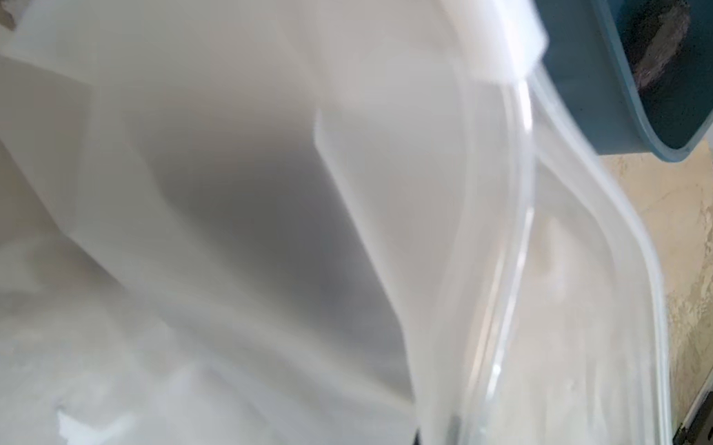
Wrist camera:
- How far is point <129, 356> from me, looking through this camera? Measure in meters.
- 0.181 meters
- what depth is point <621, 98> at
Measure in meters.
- 0.238 meters
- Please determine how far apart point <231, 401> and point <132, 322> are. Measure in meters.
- 0.046 meters
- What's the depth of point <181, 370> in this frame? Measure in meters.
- 0.189 meters
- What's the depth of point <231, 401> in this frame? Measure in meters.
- 0.197 meters
